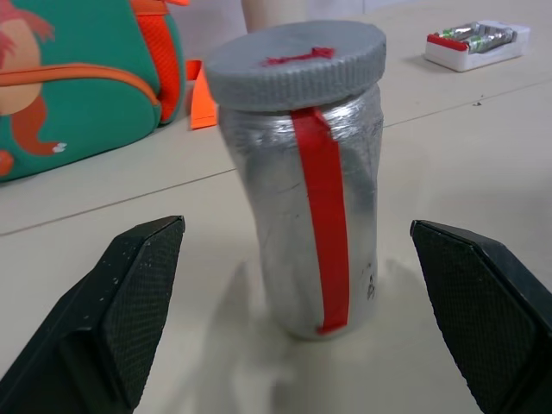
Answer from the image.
From where the picture was taken, pixel (225, 400) is about 12.6 centimetres away.
The grey lid located at (295, 62) sits 7.9 centimetres from the camera.
The jar located at (302, 207) appears at a camera distance of 9.5 centimetres.
